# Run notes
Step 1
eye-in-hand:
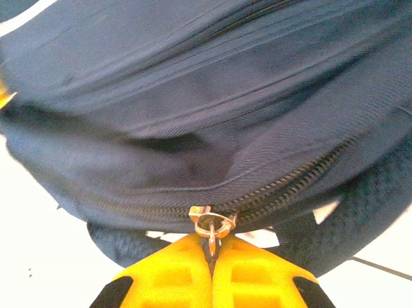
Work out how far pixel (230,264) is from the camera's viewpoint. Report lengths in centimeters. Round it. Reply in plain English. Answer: Pixel (230,264) sits about 7 centimeters away.
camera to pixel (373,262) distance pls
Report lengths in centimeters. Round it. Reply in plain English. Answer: Around 17 centimeters.
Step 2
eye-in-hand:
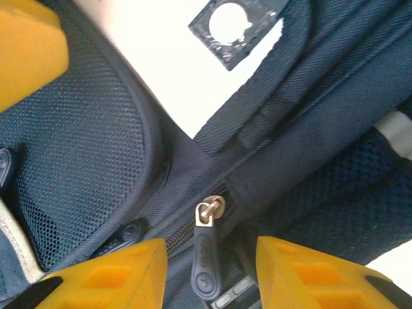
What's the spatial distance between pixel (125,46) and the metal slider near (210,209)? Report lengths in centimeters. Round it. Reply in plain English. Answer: About 8 centimeters.
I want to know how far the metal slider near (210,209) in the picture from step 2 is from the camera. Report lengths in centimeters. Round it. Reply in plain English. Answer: Roughly 10 centimeters.
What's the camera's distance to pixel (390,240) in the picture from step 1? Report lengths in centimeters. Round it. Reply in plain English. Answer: 17 centimeters from the camera.
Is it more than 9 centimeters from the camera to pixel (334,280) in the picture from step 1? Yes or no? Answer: yes
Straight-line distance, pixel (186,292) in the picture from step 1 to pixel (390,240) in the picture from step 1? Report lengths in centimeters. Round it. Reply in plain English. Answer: Looks like 17 centimeters.
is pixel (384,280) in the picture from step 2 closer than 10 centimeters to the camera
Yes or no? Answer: yes
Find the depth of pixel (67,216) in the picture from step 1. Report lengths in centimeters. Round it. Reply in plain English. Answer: It's roughly 22 centimeters from the lens.
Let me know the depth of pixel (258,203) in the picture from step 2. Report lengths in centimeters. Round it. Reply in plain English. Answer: Around 10 centimeters.
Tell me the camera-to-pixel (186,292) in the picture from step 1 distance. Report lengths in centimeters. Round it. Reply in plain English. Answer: I'd say 6 centimeters.
